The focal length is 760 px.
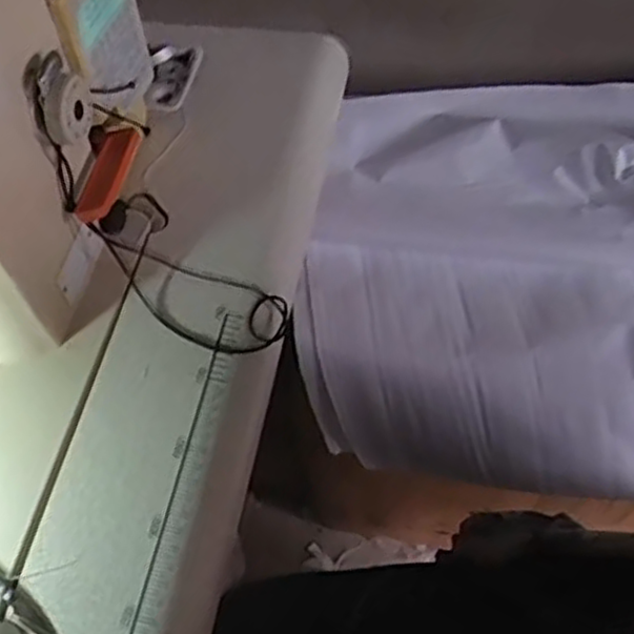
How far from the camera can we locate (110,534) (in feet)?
1.39

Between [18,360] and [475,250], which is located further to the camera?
[475,250]

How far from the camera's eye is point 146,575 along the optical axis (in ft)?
1.34

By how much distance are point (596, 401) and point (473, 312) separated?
0.457ft

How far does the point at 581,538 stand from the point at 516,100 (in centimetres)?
52.2

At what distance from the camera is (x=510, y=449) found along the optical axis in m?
0.73

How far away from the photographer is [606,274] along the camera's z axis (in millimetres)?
764

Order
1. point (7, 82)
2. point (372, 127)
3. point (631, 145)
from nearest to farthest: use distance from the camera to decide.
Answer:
point (7, 82) < point (631, 145) < point (372, 127)

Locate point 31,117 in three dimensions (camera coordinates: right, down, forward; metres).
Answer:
(-0.163, -0.114, 0.428)

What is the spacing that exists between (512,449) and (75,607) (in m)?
0.46

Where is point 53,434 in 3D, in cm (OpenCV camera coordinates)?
(-16.4, 7.3, 46.0)

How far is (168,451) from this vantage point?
45.6 cm

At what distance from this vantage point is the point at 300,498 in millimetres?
1206

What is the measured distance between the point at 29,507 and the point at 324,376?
0.37m

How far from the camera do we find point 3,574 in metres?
0.41

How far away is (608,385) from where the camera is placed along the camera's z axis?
718 millimetres

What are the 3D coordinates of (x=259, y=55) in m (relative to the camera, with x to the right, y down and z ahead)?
(-0.050, -0.226, 0.664)

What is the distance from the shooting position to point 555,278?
0.77m

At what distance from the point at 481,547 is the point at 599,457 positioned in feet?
0.50

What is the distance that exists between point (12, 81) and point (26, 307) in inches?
5.16

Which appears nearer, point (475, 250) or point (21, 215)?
point (21, 215)

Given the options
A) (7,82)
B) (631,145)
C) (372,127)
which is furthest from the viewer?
(372,127)

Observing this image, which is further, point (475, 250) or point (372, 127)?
point (372, 127)
